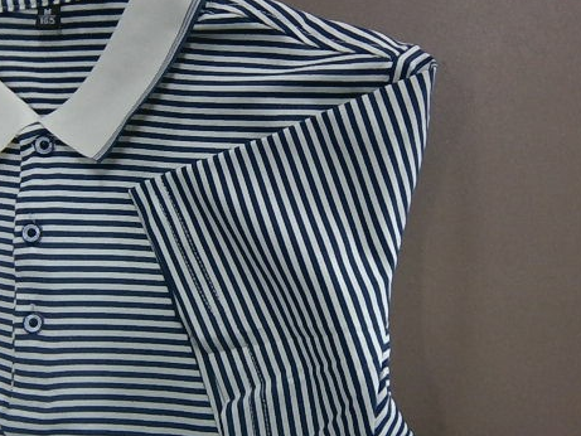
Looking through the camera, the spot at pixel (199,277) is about 0.306 meters away.
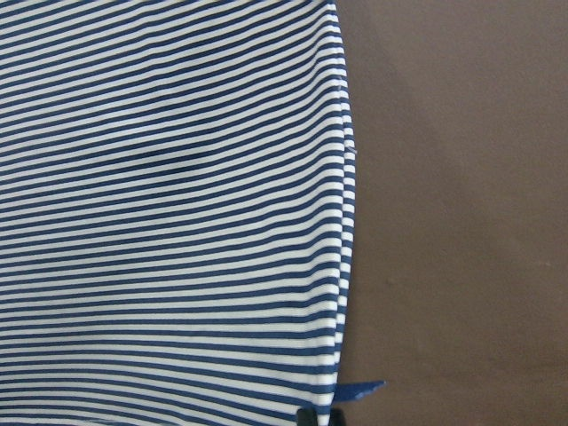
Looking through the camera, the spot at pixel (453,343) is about 0.213 meters away.
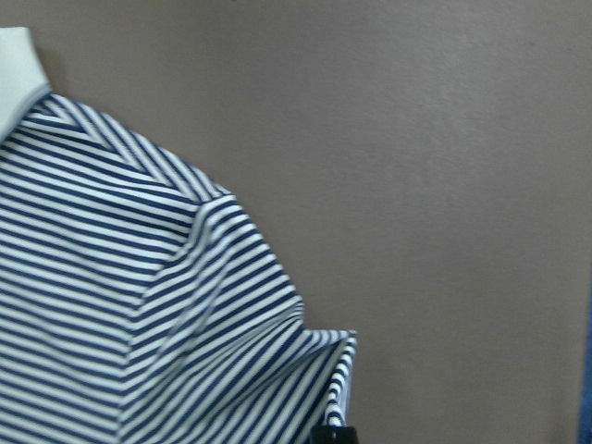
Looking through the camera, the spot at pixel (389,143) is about 0.228 meters away.
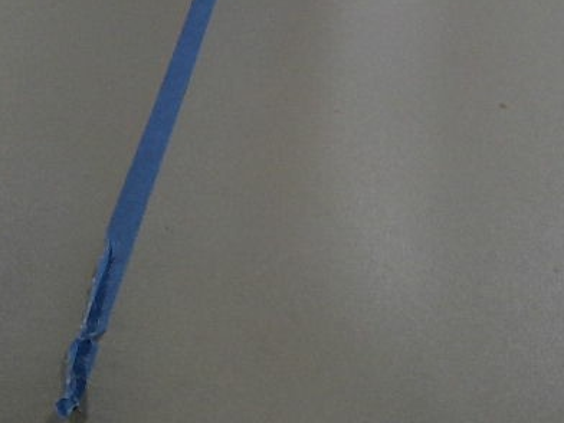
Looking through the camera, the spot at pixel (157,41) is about 0.272 meters away.
